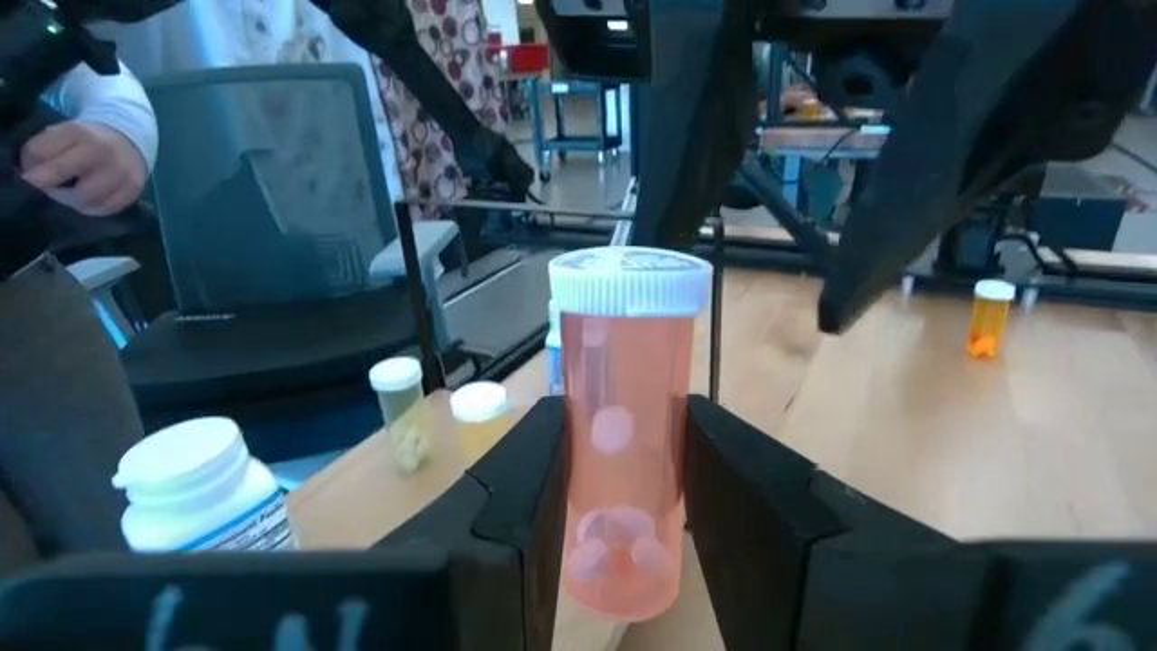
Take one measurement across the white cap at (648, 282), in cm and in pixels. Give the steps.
Actual size ≈ 2.5 cm
Endpoints: (550, 282), (709, 282)
Size in the image = 709 - 550 = 159 px
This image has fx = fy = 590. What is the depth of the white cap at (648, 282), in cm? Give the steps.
Depth = focal length * actual size / size in the image = 590 * 2.5 / 159 = 9.3 cm
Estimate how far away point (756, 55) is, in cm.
14.8
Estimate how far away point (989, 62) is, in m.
0.10
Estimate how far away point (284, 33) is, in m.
2.23
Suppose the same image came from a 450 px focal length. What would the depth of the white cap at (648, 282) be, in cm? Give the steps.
Depth = focal length * actual size / size in the image = 450 * 2.5 / 159 = 7.1 cm
